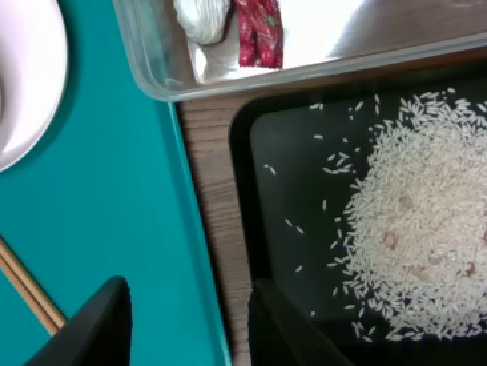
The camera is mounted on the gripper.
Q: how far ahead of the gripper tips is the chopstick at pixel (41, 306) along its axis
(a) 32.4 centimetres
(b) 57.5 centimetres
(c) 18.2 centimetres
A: c
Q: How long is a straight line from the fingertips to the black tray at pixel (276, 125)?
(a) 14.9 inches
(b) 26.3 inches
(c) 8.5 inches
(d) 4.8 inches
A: c
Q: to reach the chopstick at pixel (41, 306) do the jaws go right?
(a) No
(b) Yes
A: a
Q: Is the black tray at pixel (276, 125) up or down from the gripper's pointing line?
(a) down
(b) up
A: a
